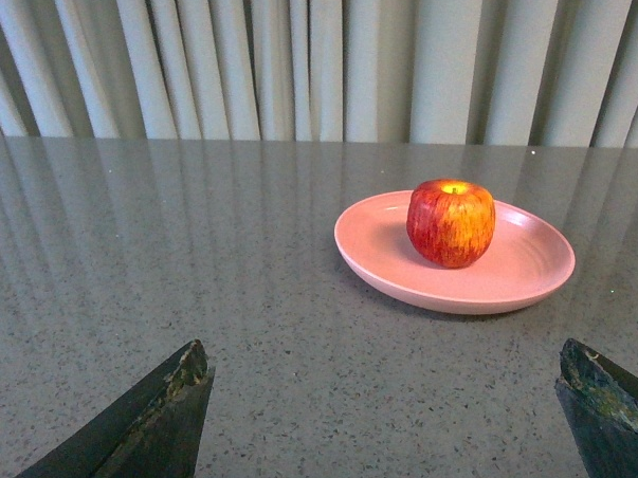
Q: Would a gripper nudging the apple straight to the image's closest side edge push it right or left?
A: Right
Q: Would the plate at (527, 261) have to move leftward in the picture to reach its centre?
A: Yes
